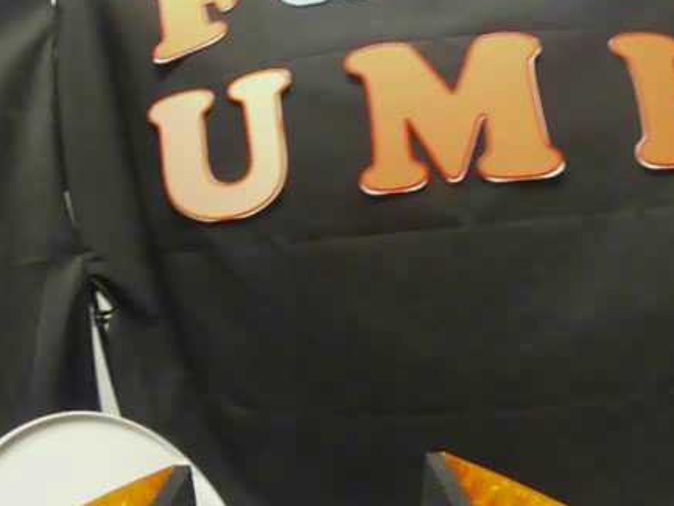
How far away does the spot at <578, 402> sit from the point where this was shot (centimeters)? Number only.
82.7
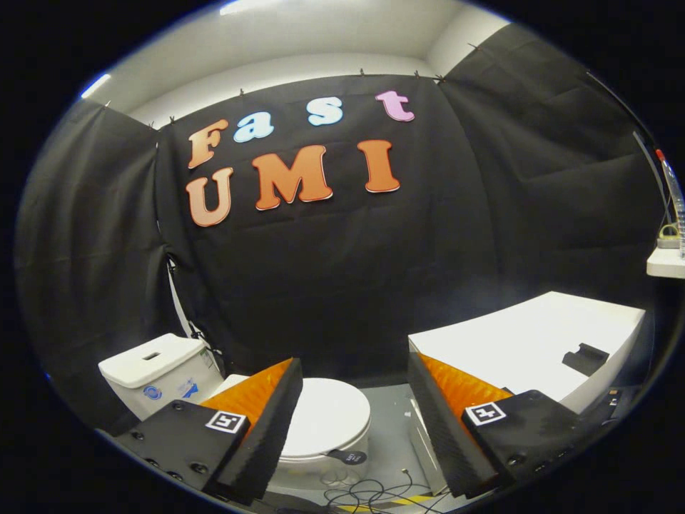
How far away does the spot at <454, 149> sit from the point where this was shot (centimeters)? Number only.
82.5
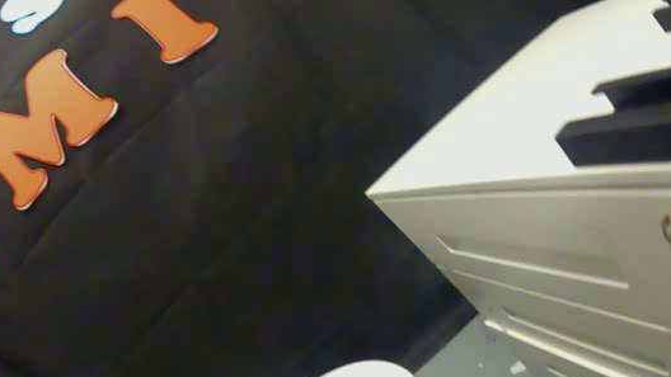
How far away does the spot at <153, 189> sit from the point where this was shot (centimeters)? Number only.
94.0
